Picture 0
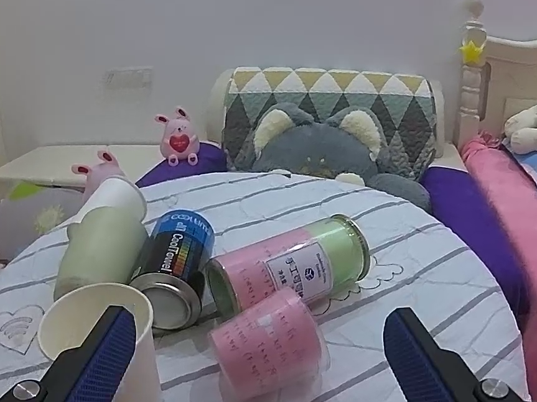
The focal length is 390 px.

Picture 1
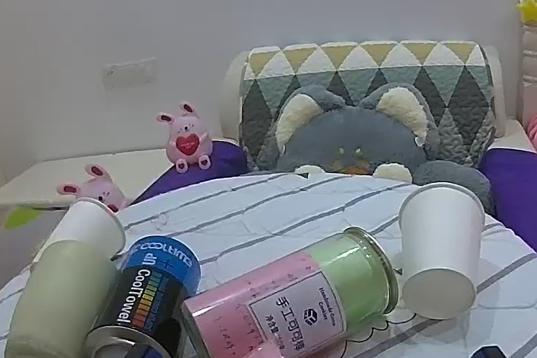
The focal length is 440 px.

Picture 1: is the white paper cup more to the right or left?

right

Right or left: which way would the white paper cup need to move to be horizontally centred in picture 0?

right

